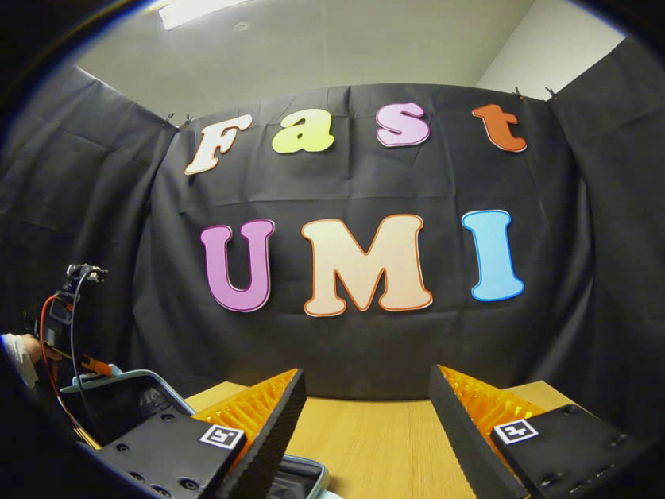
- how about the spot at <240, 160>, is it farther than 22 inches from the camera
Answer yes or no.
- yes
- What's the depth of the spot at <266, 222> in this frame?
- About 30.9 inches from the camera.
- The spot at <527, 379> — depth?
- 22.1 inches from the camera.
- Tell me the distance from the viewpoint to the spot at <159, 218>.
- I'd estimate 34.8 inches.
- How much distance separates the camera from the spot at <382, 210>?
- The depth is 29.9 inches.
